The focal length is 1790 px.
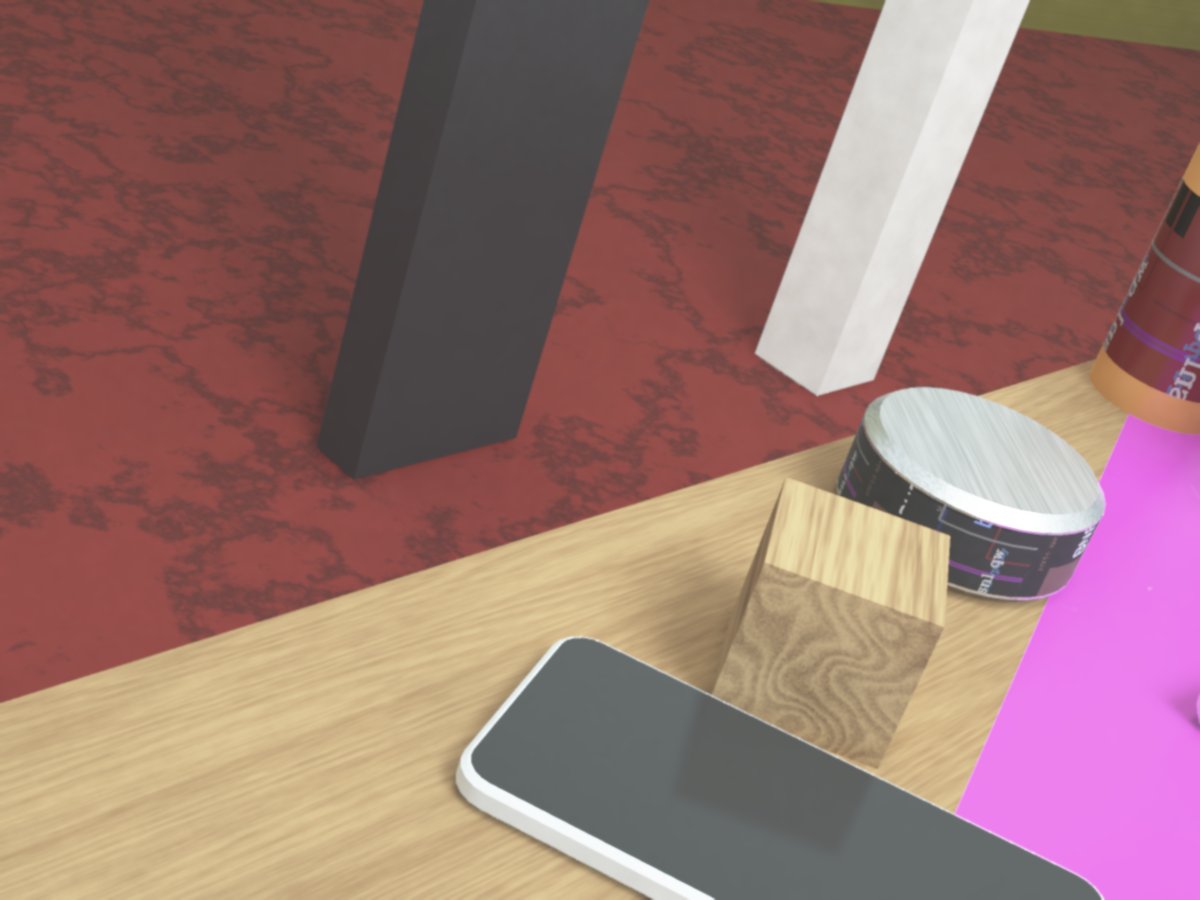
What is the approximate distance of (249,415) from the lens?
6.226 ft

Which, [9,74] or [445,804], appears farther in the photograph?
[9,74]

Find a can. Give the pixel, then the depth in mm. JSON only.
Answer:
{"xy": [978, 489], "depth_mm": 568}

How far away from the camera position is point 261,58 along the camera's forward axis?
2.81 m

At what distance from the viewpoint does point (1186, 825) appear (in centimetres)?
50.5

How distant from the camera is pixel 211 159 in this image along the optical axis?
243.1 centimetres

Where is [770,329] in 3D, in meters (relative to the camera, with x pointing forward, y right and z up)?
(2.360, 0.225, 0.159)

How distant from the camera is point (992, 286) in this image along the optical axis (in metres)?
2.87

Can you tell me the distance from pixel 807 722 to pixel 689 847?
7.2 cm

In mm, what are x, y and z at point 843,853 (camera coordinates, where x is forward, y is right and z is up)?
(438, 60, -99)

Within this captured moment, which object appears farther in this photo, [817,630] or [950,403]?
[950,403]

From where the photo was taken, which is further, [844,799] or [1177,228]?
[1177,228]

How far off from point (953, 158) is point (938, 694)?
1.80m

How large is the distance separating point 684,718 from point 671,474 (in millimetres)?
1583

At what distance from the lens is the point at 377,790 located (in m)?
0.42

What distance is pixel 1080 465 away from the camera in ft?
1.99

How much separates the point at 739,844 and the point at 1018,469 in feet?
0.69

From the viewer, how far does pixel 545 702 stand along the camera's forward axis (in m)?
0.46
